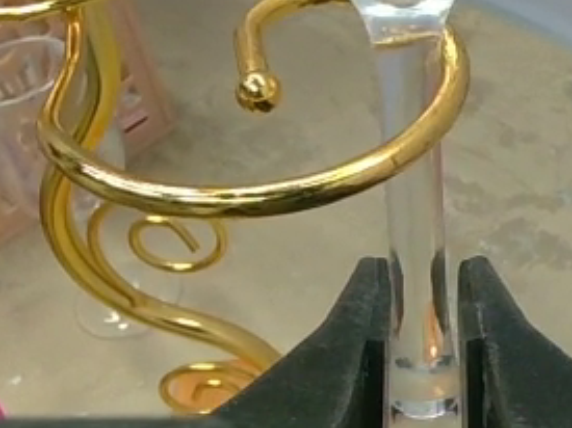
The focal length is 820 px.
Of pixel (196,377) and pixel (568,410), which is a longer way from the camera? pixel (196,377)
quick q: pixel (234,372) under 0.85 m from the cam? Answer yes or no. Yes
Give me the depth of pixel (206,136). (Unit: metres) 0.66
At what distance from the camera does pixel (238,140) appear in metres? 0.65
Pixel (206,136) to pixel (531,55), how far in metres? 0.28
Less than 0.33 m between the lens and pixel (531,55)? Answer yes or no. No
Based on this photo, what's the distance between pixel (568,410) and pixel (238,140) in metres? 0.58
